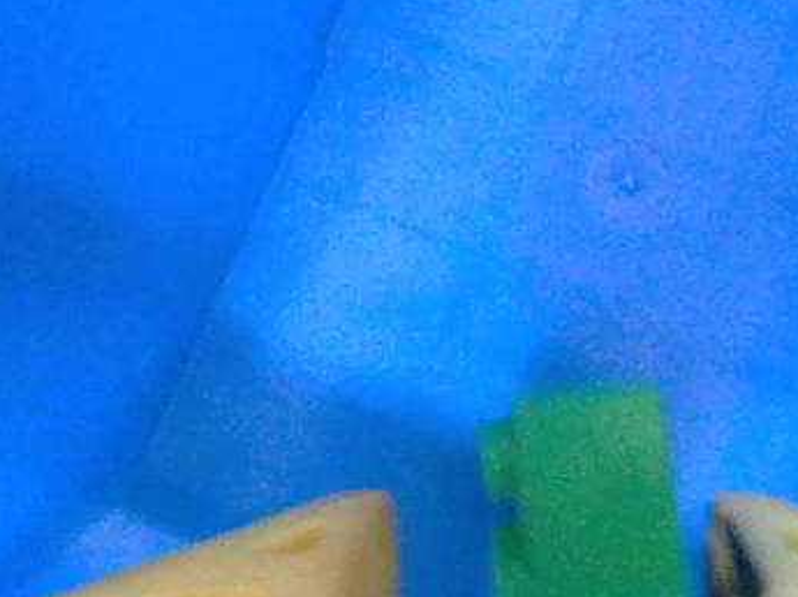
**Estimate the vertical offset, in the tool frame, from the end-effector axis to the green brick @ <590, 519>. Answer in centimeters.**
Go 2.4 cm down.

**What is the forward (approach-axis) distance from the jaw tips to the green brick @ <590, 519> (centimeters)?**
The green brick @ <590, 519> is 2.6 cm ahead.

